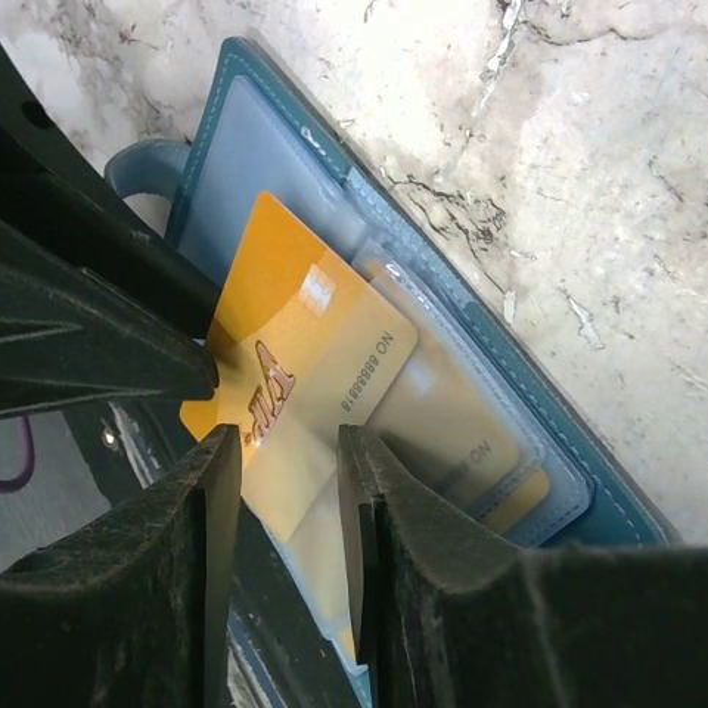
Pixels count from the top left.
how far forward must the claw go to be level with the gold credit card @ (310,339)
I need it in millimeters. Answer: 21 millimeters.
